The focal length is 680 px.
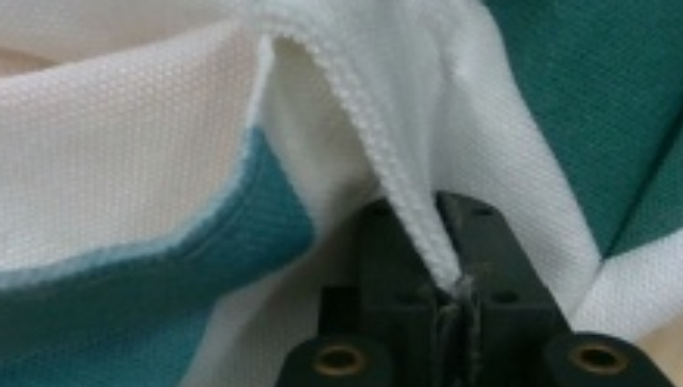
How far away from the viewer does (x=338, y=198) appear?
9.4 cm

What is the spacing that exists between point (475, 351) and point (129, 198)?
4.8 cm

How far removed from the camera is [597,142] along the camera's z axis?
0.130 m

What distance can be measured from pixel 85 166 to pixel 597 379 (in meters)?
0.065

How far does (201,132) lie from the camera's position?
0.087 meters

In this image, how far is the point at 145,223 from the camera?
0.089m

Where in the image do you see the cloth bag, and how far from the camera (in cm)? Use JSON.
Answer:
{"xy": [584, 32], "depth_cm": 12.1}

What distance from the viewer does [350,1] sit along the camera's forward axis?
8.2 centimetres

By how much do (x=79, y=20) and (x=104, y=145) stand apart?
0.061ft

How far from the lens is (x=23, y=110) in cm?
8.4

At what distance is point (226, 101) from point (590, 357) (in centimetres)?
5.3

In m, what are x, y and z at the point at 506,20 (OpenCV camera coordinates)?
(0.031, -0.032, 0.124)

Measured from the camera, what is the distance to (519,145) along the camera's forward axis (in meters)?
0.118

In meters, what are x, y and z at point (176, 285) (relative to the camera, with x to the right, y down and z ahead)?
(-0.020, 0.012, 0.085)

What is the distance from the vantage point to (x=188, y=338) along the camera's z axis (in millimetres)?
95

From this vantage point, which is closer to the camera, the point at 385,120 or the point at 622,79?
the point at 385,120

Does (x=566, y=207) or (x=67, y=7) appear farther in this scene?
(x=566, y=207)

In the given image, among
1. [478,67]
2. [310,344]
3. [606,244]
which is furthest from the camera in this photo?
[606,244]
